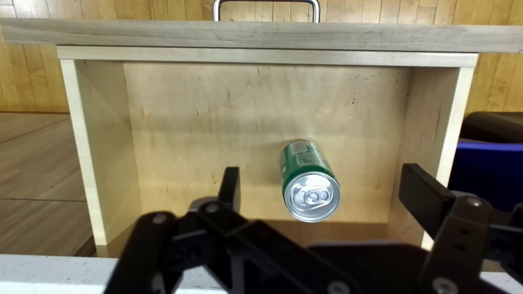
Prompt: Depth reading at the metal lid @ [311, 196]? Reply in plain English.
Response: Maybe 28.6 centimeters.

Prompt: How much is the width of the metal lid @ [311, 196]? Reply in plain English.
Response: Best guess: 5.3 centimeters.

